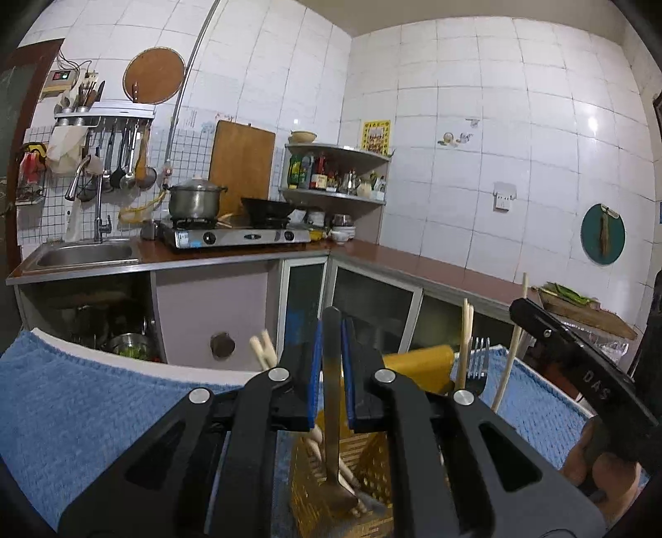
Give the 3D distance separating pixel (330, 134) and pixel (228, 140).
Roughly 933 mm.
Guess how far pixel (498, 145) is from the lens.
Roughly 1199 mm from the viewpoint.
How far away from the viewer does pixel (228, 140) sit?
It's roughly 1324 mm from the lens.
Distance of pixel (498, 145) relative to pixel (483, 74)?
Approximately 561 mm.
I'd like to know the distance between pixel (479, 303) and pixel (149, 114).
Estimated: 1754 mm.
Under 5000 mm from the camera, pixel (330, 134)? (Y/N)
Y.
